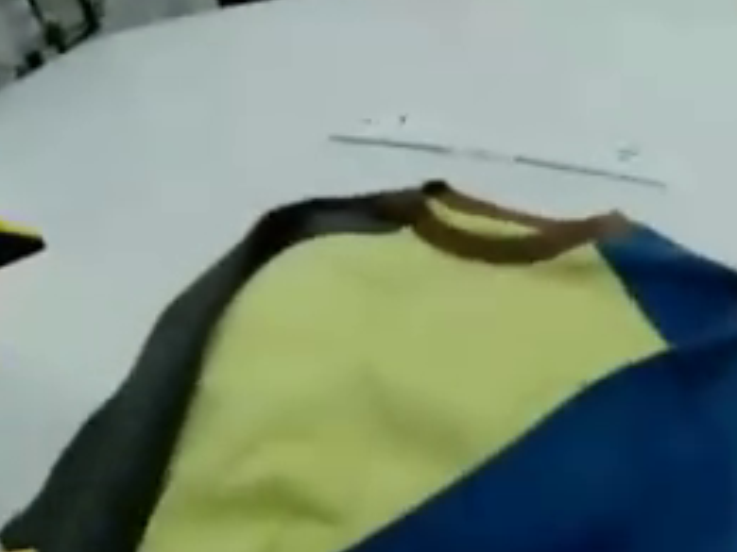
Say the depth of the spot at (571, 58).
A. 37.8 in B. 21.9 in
B
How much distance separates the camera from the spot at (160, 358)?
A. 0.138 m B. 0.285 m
B
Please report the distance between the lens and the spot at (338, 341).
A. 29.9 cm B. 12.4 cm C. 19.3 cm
A
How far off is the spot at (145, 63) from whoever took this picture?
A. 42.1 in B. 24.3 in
A
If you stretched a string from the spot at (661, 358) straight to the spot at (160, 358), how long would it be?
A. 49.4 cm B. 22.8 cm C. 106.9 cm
B
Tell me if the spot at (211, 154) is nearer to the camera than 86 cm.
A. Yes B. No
A
